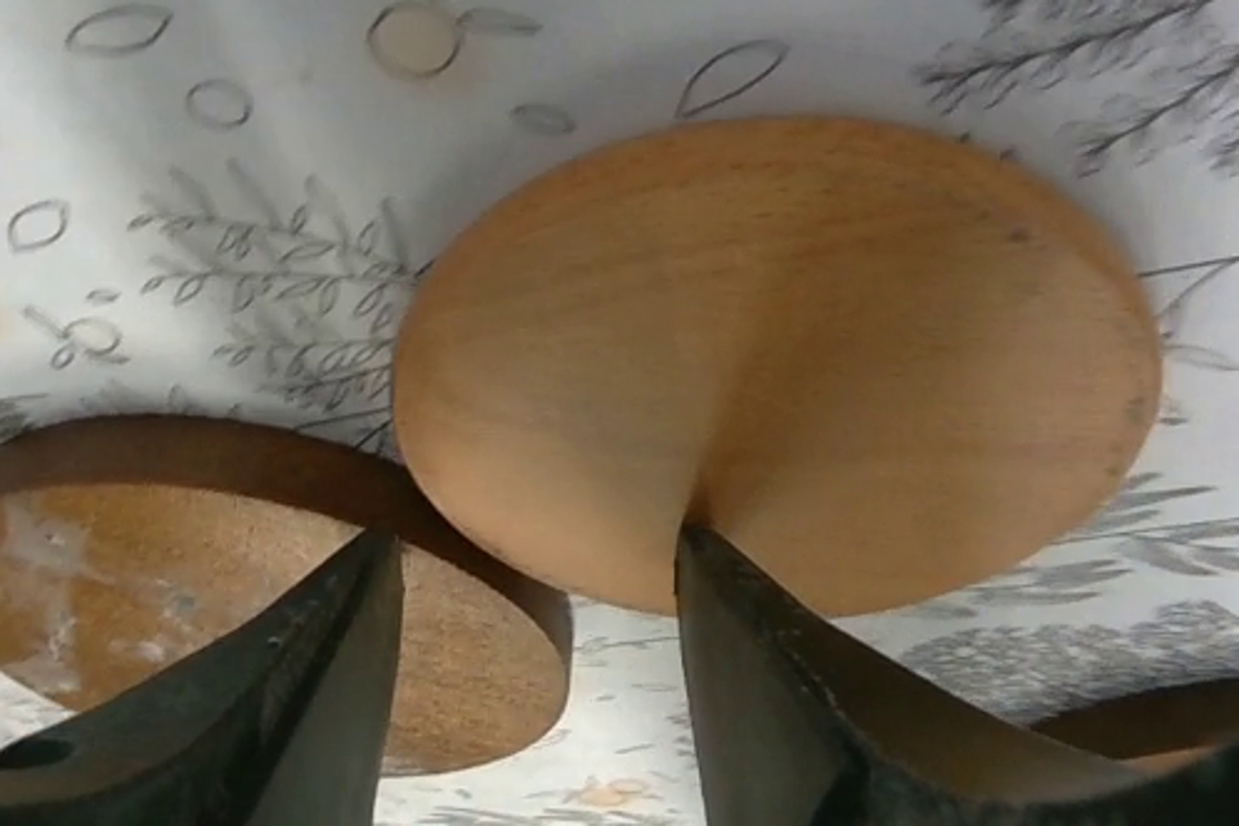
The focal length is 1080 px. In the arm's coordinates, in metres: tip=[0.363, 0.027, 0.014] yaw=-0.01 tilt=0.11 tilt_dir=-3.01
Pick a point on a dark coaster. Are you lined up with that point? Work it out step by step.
Dark coaster: at (202, 551)
Going straight down, the gripper lands at: (538, 532)
Gap right in the image ≈ -0.049 m
Gap up in the image ≈ -0.006 m
Image right, in the arm's axes = (cos(yaw), sin(yaw)) = (cos(-0.01), sin(-0.01)) = (1.000, -0.010)
Image up, in the arm's axes = (-sin(yaw), cos(yaw)) = (0.010, 1.000)
Move = gap right · image right + gap up · image up = -0.049 · (1.000, -0.010) + (-0.006) · (0.010, 1.000) = (-0.049, -0.006) m
Target = tip + move = (0.363, 0.027) + (-0.049, -0.006) = (0.314, 0.021) m
Distance to move = √((-0.049)² + (-0.006)²) = 0.049 m
Lined up (within 0.02 m)? 0.049 ≥ 0.02, so no
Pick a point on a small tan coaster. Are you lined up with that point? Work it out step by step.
Small tan coaster: at (774, 324)
Going straight down, the gripper lands at: (538, 532)
Gap right in the image ≈ 0.026 m
Gap up in the image ≈ 0.043 m
Image right, in the arm's axes = (cos(yaw), sin(yaw)) = (cos(-0.01), sin(-0.01)) = (1.000, -0.010)
Image up, in the arm's axes = (-sin(yaw), cos(yaw)) = (0.010, 1.000)
Move = gap right · image right + gap up · image up = 0.026 · (1.000, -0.010) + 0.043 · (0.010, 1.000) = (0.026, 0.043) m
Target = tip + move = (0.363, 0.027) + (0.026, 0.043) = (0.389, 0.070) m
Distance to move = √(0.026² + 0.043²) = 0.050 m
Lined up (within 0.02 m)? 0.050 ≥ 0.02, so no
